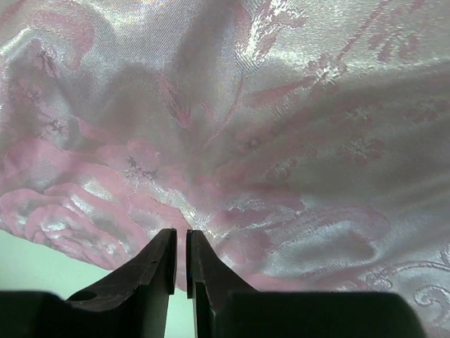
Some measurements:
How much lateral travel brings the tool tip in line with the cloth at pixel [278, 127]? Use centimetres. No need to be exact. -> It comes to 4 centimetres to the right.
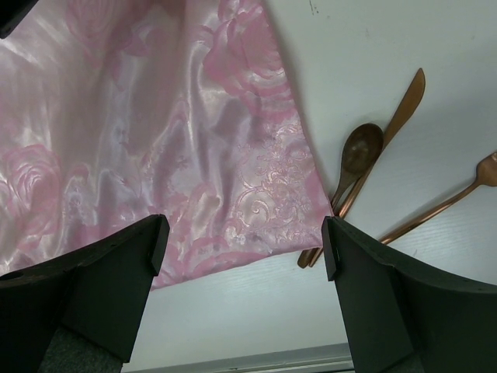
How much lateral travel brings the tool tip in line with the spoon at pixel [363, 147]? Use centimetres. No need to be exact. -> It comes to 10 centimetres to the right.
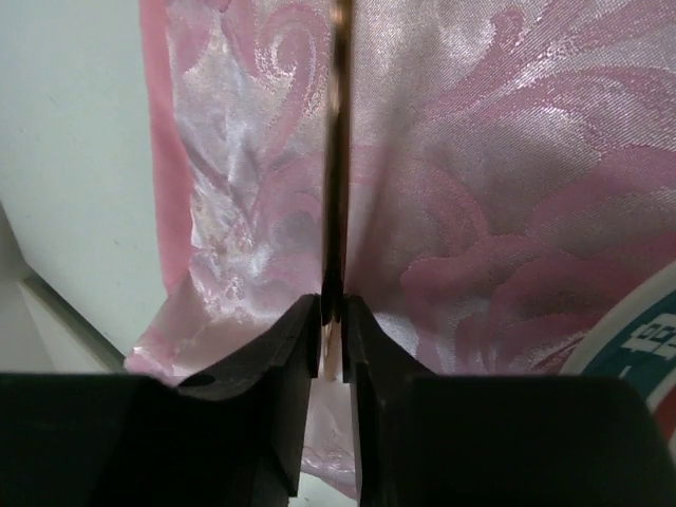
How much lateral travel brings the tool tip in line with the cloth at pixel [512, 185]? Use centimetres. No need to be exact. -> It comes to 5 centimetres to the right.
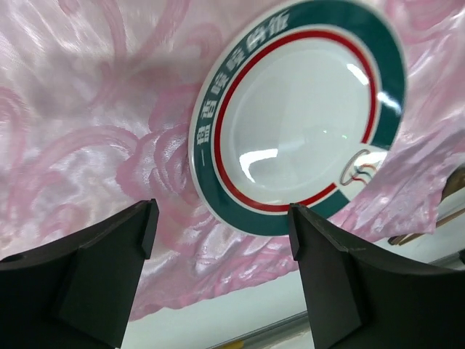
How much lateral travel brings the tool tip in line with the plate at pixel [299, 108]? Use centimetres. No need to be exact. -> It comes to 6 centimetres to the right.
